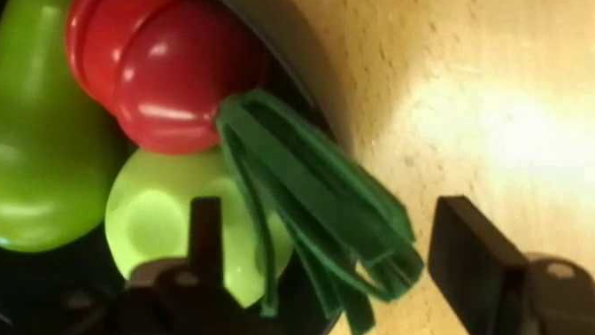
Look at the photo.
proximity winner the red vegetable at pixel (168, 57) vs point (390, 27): red vegetable at pixel (168, 57)
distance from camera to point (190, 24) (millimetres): 168
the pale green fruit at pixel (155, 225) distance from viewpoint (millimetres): 194
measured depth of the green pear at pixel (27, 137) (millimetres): 197
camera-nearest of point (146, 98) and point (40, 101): point (146, 98)
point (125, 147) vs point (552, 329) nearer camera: point (552, 329)
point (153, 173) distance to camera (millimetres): 193
